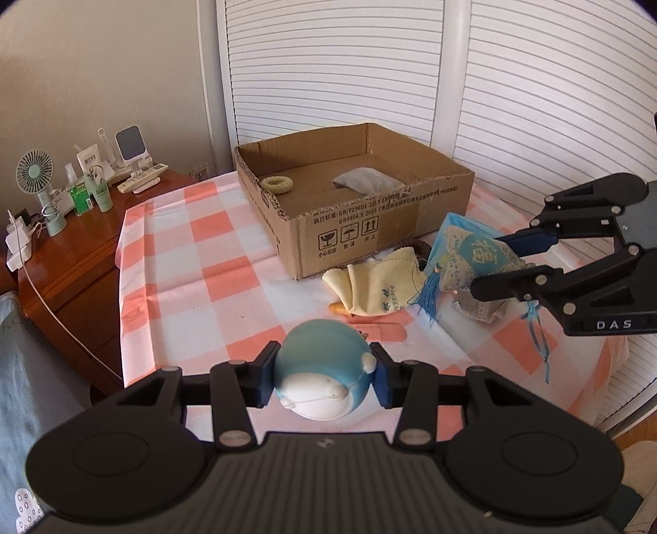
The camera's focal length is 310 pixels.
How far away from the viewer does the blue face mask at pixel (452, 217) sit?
Around 32.9 cm
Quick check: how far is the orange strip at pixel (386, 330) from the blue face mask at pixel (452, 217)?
Around 15.9 cm
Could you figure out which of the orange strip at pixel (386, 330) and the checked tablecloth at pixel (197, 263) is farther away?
The checked tablecloth
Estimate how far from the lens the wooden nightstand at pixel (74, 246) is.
Around 47.1 cm
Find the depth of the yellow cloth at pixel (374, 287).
Around 29.1 cm
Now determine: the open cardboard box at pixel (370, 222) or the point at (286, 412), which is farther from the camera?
The open cardboard box at pixel (370, 222)
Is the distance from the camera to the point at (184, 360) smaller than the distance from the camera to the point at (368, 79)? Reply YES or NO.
YES
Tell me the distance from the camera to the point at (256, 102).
Around 84.3 cm
